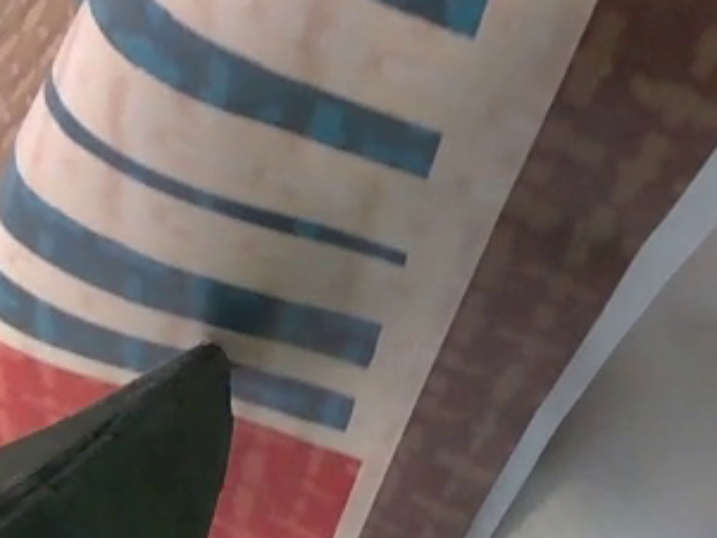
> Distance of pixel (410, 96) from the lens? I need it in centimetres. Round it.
12 centimetres.
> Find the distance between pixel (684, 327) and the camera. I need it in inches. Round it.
6 inches.
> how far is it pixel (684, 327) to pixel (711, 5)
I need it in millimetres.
69 millimetres.
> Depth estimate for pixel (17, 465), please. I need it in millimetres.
104 millimetres.
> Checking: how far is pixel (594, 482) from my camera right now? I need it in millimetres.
164 millimetres.
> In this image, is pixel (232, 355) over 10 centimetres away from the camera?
Yep.
